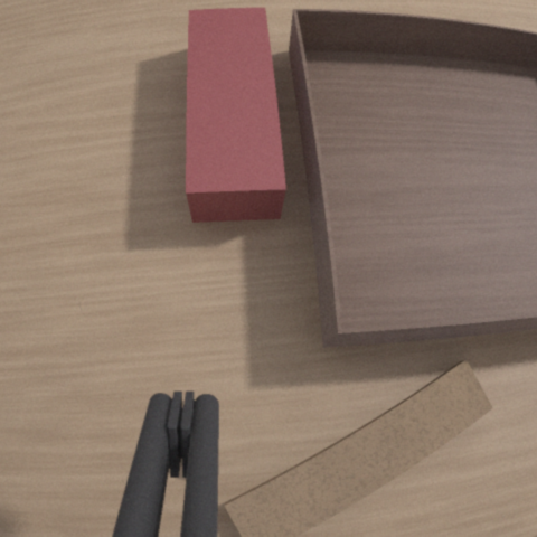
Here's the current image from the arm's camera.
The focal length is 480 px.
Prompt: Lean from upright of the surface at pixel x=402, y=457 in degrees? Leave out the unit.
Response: 90

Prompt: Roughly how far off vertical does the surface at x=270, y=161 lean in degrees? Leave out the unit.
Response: 90

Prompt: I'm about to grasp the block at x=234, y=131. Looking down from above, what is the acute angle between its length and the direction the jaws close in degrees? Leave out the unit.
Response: 88

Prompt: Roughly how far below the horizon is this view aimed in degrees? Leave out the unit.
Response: 71

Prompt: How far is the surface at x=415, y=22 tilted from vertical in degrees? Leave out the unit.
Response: 1

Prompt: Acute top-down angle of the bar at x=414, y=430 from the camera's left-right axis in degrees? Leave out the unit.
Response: 30

